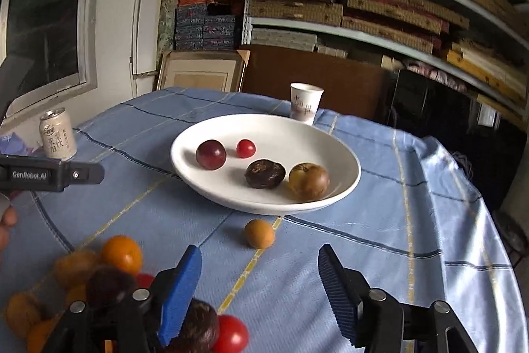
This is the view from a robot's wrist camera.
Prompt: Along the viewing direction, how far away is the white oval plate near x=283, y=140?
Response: Around 39.8 centimeters.

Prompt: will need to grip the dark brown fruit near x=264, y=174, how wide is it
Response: Around 4.8 centimeters.

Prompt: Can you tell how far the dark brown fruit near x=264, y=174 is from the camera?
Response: Around 27.0 centimeters.

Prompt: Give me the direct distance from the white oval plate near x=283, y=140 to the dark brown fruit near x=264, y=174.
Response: Around 14.9 centimeters.

